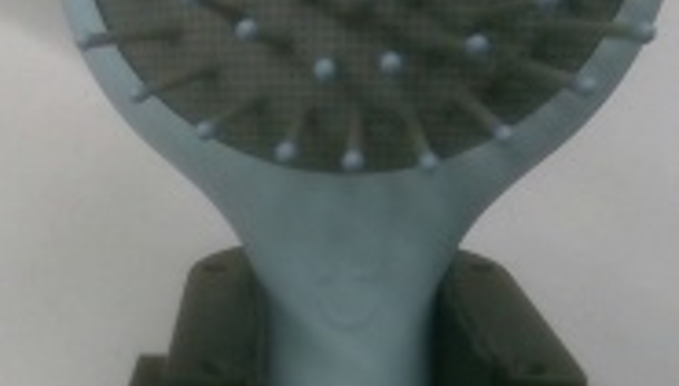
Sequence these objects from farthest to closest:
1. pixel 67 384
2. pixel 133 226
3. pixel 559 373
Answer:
pixel 133 226
pixel 67 384
pixel 559 373

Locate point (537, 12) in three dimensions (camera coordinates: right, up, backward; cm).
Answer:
(2.0, 1.8, -8.4)

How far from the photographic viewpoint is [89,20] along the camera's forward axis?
83 mm

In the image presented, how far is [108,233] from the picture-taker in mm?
213

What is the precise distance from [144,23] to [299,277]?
31 millimetres

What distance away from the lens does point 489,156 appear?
0.281ft

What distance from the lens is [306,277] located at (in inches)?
3.41

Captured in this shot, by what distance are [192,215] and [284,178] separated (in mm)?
136

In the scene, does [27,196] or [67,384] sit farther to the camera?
[27,196]

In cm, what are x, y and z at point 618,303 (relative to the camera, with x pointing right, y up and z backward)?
(7.0, -2.8, -20.7)

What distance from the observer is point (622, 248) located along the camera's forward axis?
21.6 centimetres

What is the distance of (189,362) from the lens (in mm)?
73

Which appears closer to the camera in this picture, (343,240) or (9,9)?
(343,240)

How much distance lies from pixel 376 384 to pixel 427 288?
12 mm

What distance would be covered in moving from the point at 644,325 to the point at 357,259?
0.14 meters

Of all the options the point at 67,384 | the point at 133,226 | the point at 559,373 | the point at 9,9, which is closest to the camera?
the point at 559,373

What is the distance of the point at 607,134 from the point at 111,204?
0.465 ft

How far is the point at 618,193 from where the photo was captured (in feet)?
0.74

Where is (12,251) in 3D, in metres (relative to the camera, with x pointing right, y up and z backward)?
(-0.089, -0.016, -0.209)

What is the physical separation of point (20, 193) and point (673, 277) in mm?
177

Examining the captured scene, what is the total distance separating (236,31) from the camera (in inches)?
3.26

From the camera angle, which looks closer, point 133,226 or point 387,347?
point 387,347

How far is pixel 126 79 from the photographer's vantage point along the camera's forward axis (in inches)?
3.31
